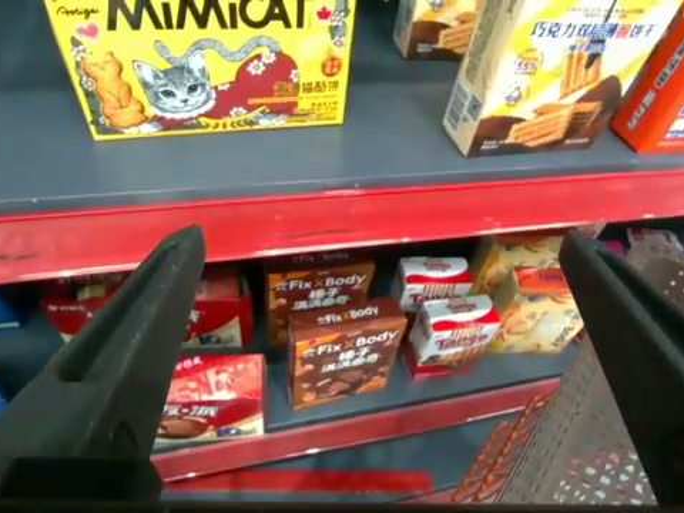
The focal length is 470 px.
Depth estimate for the yellow cat box at [205, 59], please. -> It's roughly 30.5cm from the lens.
Depth estimate for pixel [164, 174], please. -> It's roughly 31.0cm from the lens.
Depth estimate for pixel [295, 79], please. -> It's roughly 33.8cm from the lens.
Depth estimate for pixel [631, 116], please. -> It's roughly 40.2cm from the lens.
Depth estimate for pixel [338, 403], please. -> It's roughly 74.0cm from the lens.
